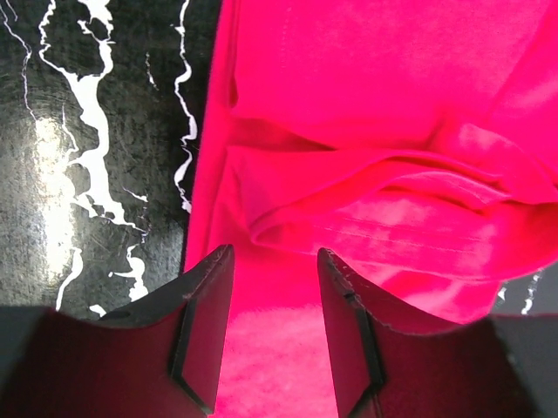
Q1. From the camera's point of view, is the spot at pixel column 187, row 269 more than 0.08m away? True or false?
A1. True

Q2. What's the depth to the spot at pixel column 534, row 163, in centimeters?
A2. 18cm

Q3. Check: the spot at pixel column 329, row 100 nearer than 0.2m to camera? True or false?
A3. True

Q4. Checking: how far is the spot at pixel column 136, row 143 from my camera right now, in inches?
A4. 6in

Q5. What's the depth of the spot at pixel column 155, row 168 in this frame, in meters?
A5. 0.15m

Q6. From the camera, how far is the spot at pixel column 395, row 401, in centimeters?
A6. 6cm

